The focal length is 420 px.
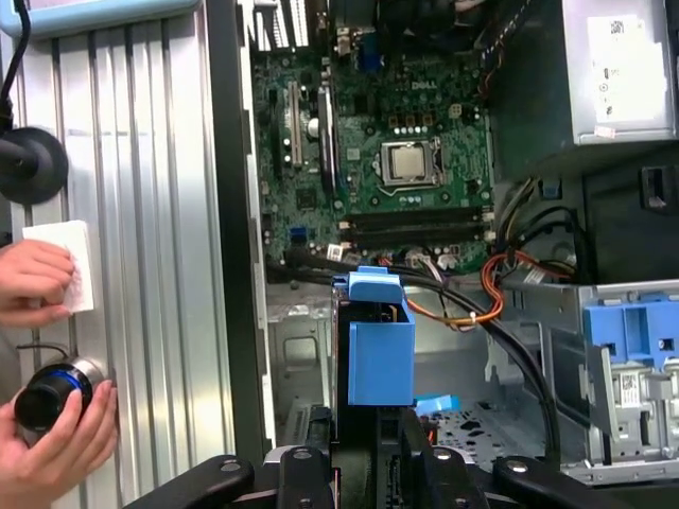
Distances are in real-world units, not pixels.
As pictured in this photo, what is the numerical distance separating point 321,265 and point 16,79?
39.8cm

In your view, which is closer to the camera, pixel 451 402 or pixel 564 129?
pixel 451 402

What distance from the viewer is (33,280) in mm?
386

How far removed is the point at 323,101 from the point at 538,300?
257mm

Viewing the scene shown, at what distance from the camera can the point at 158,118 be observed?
0.454m

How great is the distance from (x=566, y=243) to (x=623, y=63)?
0.199 metres

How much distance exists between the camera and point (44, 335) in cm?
44.5

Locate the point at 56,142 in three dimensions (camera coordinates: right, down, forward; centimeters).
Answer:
(-30.5, -12.6, 44.7)

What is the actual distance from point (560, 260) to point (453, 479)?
0.422 meters

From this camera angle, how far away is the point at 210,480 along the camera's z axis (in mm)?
97

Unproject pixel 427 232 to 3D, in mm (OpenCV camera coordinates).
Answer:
(90, -28, 436)

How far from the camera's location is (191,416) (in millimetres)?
450

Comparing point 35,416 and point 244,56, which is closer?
point 244,56

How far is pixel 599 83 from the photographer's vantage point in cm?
30.6

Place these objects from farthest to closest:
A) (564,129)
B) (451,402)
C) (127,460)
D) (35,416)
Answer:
(127,460)
(35,416)
(564,129)
(451,402)

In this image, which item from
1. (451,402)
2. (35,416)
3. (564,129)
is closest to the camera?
(451,402)

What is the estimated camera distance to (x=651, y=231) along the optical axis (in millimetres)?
357

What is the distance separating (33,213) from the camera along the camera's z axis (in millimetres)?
448

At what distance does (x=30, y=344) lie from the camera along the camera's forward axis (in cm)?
44.4

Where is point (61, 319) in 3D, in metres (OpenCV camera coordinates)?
(-0.274, 0.059, 0.408)

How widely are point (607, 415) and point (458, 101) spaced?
0.325 meters

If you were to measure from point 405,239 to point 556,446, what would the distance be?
0.736 ft

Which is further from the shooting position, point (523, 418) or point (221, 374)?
point (221, 374)
